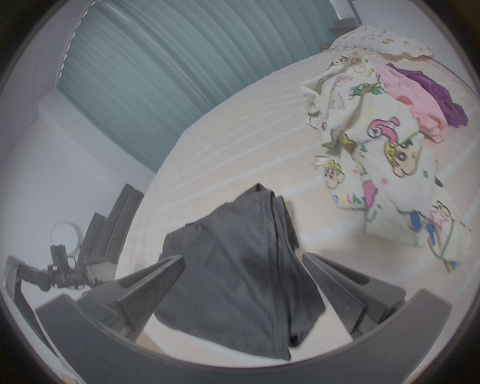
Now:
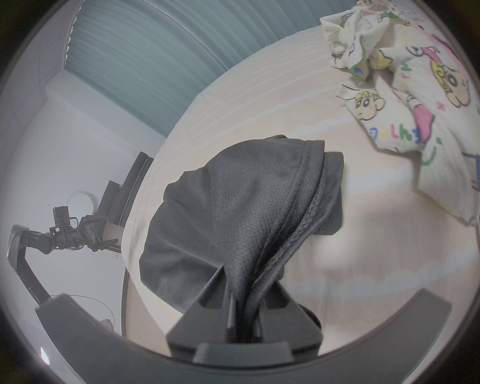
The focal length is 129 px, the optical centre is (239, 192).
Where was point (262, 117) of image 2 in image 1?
[253, 174]
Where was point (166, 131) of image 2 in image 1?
[153, 165]
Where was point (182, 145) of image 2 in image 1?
[178, 189]
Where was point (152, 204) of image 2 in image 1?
[151, 245]
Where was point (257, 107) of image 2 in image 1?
[248, 163]
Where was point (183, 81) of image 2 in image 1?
[170, 116]
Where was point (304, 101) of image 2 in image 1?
[286, 162]
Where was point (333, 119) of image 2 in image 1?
[308, 181]
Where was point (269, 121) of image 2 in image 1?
[259, 179]
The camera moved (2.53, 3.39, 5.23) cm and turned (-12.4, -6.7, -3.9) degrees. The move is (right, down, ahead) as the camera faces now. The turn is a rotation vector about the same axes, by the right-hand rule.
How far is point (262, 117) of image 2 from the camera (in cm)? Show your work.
In image 1: (253, 174)
Lens distortion: too large to triangulate
Estimated depth ≈ 19.2 cm
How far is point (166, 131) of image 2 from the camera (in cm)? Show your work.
In image 1: (153, 165)
Lens distortion: too large to triangulate
Estimated depth ≈ 197.9 cm
